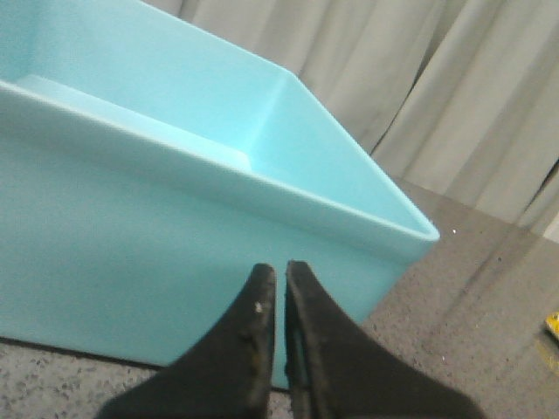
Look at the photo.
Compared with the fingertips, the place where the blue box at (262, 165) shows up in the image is higher.
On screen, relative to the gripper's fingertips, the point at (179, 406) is lower.
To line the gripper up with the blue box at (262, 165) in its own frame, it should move 12 millimeters to the left and 49 millimeters down.
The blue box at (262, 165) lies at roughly 412 millimeters from the camera.
